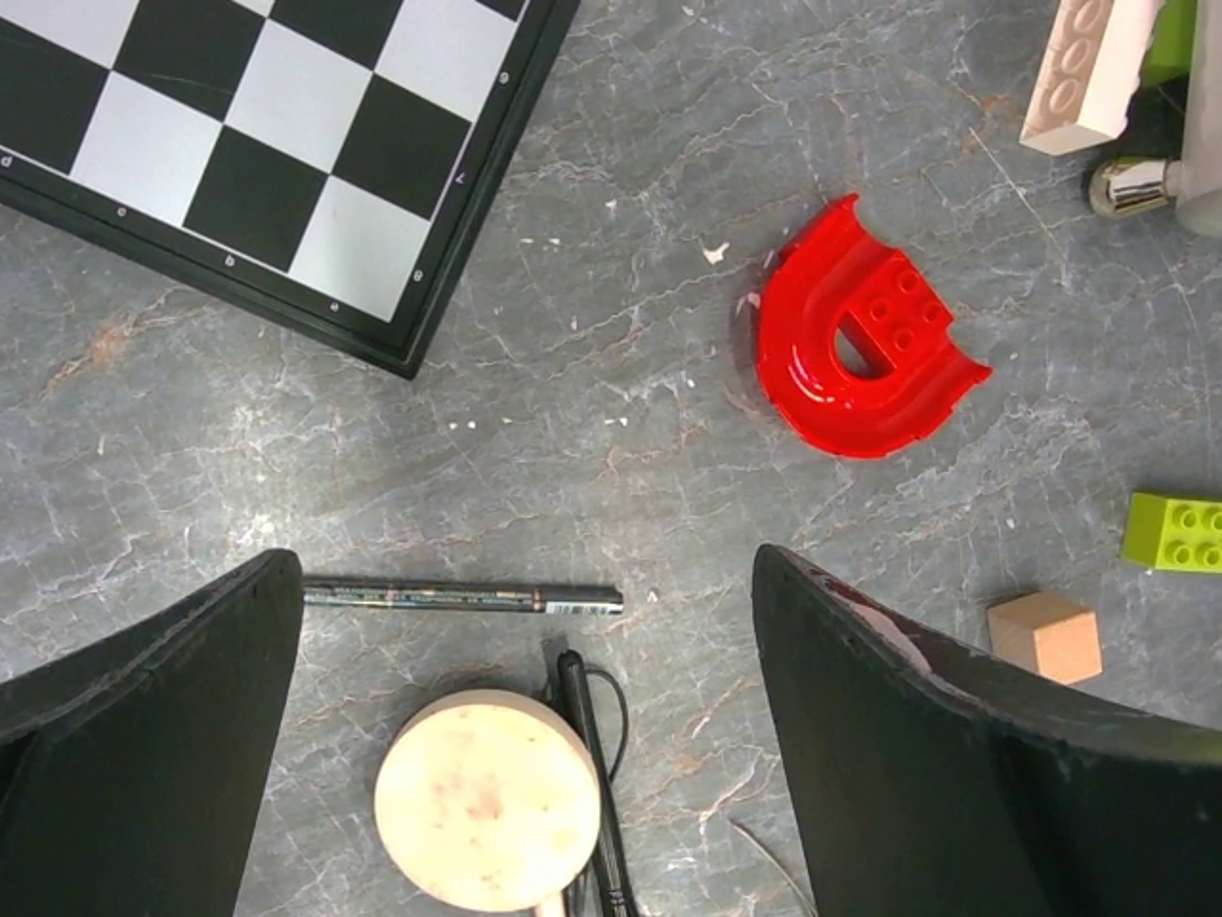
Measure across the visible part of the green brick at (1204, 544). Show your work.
Real span ≈ 3.2 cm
Endpoints: (1202, 572), (1209, 500)
Span in the image = √((1209 - 1202)² + (572 - 500)²) = 72 px
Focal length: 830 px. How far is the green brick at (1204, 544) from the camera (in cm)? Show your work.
Distance = focal length × real span / span in the image = 830 × 3.2 / 72 = 36.9 cm
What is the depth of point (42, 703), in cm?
7.9
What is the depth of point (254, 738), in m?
0.121
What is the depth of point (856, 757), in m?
0.100
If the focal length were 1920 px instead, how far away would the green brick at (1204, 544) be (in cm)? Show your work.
Distance = focal length × real span / span in the image = 1920 × 3.2 / 72 = 85.3 cm
